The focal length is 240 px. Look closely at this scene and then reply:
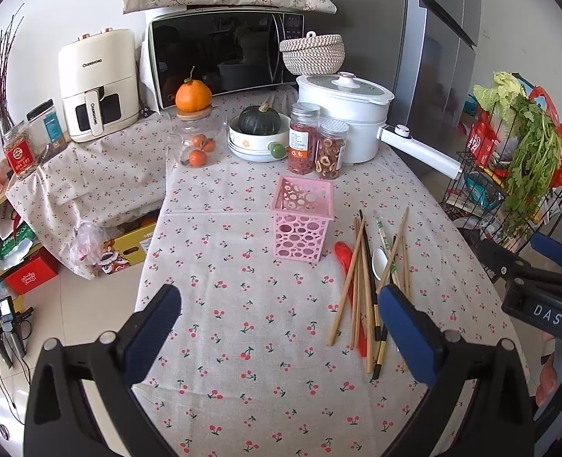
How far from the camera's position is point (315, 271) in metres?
0.339

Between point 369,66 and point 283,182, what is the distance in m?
0.609

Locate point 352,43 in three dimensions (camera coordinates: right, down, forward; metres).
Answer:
(0.245, -0.623, 0.593)

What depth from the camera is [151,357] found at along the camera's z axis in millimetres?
72

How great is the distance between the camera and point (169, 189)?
45.4 cm

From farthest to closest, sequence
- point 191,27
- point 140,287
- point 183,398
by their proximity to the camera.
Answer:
point 191,27, point 140,287, point 183,398

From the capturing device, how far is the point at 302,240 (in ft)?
1.039

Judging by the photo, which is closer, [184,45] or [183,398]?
[183,398]

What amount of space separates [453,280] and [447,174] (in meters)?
0.231

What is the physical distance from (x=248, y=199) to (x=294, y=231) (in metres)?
0.165

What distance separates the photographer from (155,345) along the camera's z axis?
7.7 cm

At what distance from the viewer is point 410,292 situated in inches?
12.12

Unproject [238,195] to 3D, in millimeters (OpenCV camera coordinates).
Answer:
(-81, -63, 445)

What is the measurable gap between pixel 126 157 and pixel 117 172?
50 millimetres

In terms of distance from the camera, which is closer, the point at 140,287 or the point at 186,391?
the point at 186,391

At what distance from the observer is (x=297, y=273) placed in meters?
0.337

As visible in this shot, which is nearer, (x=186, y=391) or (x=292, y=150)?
(x=186, y=391)

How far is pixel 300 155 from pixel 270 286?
10.90 inches

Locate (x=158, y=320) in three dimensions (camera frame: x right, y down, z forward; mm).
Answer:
(-50, 39, 83)

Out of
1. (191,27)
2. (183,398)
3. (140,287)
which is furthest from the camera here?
(191,27)

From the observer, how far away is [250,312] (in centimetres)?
29.1

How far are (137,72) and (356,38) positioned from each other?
2.285 ft

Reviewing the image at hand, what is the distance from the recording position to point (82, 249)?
460 millimetres
